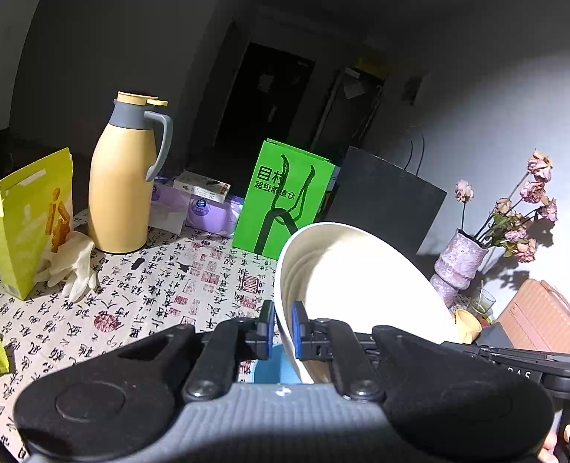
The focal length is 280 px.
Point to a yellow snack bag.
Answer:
(30, 222)

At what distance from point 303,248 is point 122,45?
129.26 inches

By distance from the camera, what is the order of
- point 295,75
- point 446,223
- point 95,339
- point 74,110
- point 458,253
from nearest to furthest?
point 95,339 < point 458,253 < point 446,223 < point 74,110 < point 295,75

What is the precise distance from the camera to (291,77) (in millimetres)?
4228

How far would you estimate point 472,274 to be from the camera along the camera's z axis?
0.719 metres

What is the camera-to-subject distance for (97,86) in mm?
2259

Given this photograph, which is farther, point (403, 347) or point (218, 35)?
point (218, 35)

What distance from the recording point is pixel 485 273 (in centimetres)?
97.8

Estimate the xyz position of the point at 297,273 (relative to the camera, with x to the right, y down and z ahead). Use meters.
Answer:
(0.010, 0.032, 0.212)

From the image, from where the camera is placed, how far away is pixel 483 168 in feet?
3.772

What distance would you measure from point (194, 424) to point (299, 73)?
16.337 feet

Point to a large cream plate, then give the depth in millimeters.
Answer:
(360, 274), 254 millimeters

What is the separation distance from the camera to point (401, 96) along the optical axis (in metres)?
2.359

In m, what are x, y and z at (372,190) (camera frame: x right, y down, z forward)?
(0.214, -0.101, 0.652)

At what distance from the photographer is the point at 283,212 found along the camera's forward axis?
67.9 cm

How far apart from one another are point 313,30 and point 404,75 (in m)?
1.981

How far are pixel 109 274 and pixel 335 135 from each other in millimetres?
3180

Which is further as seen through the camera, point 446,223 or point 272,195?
point 446,223

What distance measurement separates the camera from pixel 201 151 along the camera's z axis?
12.647ft

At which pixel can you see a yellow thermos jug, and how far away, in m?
(123, 185), 0.453 m
